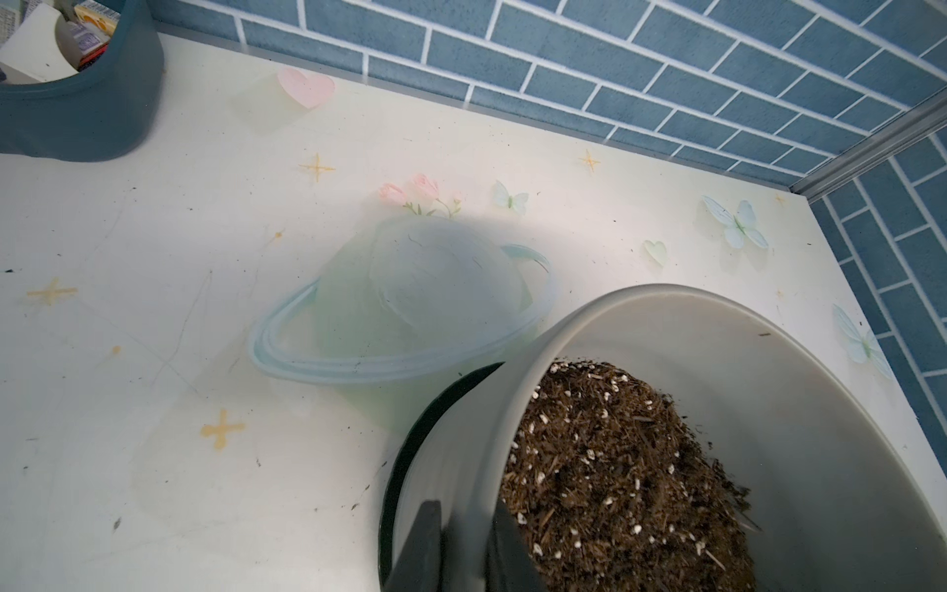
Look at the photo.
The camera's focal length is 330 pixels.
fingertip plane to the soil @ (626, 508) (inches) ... 2
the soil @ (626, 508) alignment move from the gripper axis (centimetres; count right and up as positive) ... [+8, -7]
